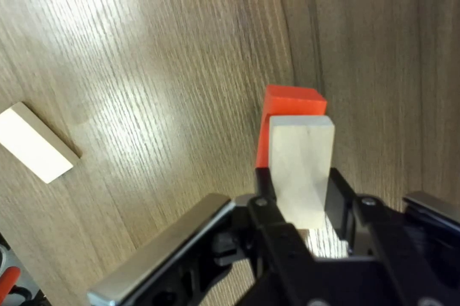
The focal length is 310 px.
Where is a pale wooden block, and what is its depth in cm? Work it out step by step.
Location: (18, 130)
Edges: (17, 157), (47, 127)
Apparent span = sqrt((47 - 17)^2 + (157 - 127)^2) = 42 px
Actual span: about 3.2 cm
Depth = focal length * actual span / apparent span = 310 * 3.2 / 42 = 23.6 cm
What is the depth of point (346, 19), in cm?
23.1
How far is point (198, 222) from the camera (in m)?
0.11
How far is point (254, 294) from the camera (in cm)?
8.1
